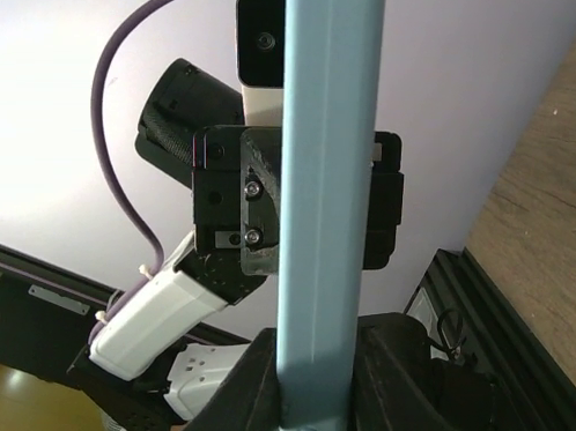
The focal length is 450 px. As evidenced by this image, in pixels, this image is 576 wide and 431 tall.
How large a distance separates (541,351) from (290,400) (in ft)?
1.316

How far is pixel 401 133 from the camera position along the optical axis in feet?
2.159

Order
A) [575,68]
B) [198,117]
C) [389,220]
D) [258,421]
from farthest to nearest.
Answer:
[575,68]
[198,117]
[389,220]
[258,421]

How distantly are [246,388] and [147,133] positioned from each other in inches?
9.92

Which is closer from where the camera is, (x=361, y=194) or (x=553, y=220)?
(x=361, y=194)

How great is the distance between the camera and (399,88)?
63.7cm

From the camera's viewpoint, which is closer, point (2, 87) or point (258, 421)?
point (258, 421)

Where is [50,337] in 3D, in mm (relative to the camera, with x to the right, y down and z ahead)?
(-437, 225, 859)

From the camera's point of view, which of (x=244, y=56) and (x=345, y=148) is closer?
(x=345, y=148)

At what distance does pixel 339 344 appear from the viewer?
0.073 meters

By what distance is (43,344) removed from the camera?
854 mm

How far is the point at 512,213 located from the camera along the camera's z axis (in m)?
0.529

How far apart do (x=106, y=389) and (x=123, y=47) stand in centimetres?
44.7

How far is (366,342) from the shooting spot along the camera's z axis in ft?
0.272

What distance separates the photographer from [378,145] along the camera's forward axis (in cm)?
22.2

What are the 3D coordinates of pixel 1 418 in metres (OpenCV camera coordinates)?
(-1.789, 1.271, 2.957)

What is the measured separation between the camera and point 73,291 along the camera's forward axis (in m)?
0.773

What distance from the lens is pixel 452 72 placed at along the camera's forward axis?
0.622m

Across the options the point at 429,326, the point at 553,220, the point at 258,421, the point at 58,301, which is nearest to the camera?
the point at 258,421

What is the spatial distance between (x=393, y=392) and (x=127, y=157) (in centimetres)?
68.4

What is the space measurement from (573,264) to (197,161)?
0.357 m

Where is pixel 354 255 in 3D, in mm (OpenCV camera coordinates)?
(10, 6, 69)

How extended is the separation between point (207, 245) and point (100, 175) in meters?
0.533
